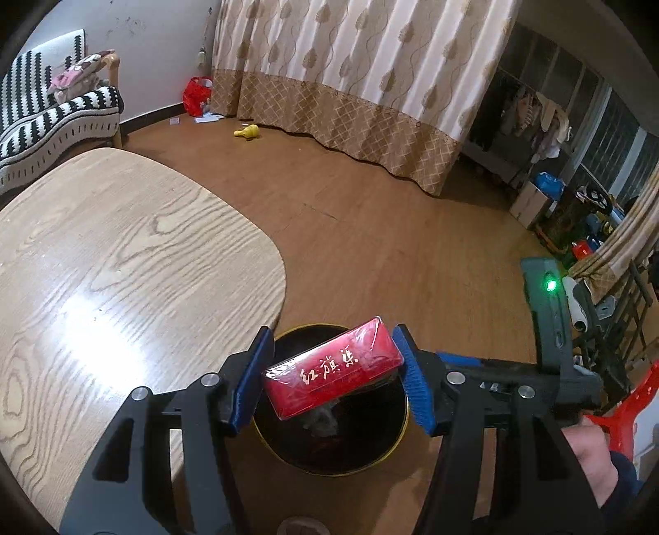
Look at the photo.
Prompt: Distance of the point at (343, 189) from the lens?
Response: 1244 millimeters, roughly.

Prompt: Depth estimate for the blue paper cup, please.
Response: The camera can't see the blue paper cup from here.

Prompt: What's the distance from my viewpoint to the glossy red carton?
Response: The camera is 92 millimeters from the glossy red carton.

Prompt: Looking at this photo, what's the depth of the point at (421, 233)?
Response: Approximately 1161 millimeters.

